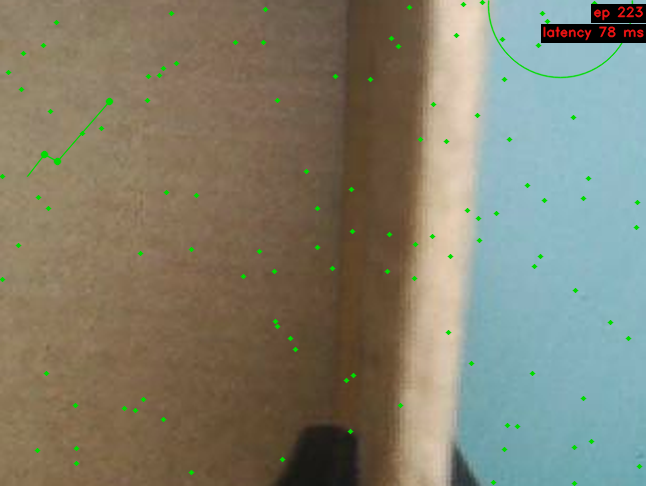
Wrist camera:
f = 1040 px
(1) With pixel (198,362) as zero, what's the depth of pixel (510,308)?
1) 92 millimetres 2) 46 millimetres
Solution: 2
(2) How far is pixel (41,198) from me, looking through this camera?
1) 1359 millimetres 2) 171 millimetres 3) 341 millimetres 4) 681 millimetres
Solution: 2
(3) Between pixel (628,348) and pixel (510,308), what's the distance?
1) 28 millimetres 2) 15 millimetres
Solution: 1
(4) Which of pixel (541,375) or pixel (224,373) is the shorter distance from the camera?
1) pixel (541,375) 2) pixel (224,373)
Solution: 2
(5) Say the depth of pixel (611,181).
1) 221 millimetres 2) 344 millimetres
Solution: 1
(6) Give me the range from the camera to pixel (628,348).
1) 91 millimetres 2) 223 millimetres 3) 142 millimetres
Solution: 2
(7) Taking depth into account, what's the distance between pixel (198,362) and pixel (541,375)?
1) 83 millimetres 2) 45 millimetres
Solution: 1
